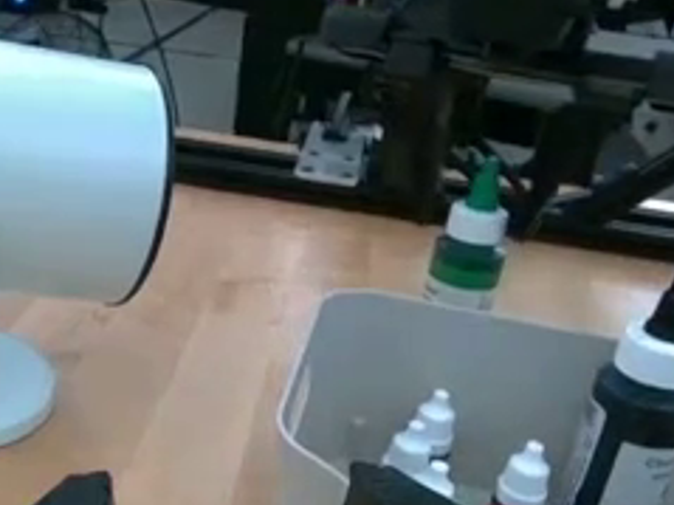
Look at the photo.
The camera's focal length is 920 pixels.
estimated 3D distance, the spot at (602,390) to the spot at (57,342): 10.1 inches
extra depth of the spot at (602,227) over the spot at (57,342): 13.1 inches
farther from camera (the spot at (630,255) vs the spot at (602,390)): The spot at (630,255)
point-to-point distance the spot at (576,438)–the spot at (387,390): 3.1 inches
the spot at (576,438) distance to camera: 15.6 inches
the spot at (139,452) distance from the spot at (630,255): 19.3 inches
camera-to-spot at (139,452) distance: 14.8 inches
